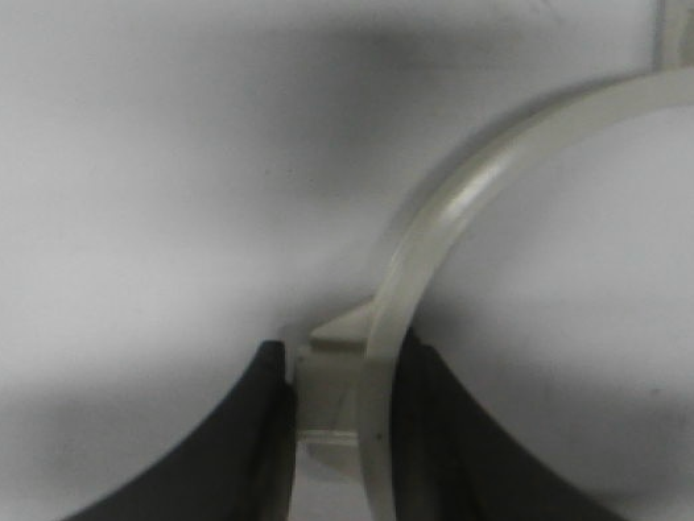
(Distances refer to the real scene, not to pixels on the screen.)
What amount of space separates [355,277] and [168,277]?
36 millimetres

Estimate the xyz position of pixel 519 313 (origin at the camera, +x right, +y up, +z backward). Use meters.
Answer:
(0.035, -0.011, -0.130)

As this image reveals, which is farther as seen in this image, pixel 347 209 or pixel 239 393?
pixel 347 209

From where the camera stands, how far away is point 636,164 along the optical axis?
12.6 centimetres

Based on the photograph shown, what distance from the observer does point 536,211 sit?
4.97 inches

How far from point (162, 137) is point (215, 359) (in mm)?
44

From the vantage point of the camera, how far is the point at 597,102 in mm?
113

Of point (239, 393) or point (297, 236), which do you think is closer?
point (239, 393)

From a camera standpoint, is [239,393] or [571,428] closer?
[239,393]

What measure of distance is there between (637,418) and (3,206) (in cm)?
13.2

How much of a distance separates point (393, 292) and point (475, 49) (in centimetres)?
4.8

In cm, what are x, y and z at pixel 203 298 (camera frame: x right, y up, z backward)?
(-2.8, -0.7, -12.5)

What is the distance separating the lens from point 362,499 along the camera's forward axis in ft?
0.442

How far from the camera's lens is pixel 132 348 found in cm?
12.6

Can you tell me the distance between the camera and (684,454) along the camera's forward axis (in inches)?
5.46

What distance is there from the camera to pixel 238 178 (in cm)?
12.1

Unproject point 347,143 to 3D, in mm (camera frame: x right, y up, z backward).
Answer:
(0, 22, -121)

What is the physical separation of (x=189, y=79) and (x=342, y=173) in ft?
0.107

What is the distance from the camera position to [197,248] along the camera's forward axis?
0.123 meters

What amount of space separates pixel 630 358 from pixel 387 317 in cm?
5.4

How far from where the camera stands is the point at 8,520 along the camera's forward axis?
0.429 ft
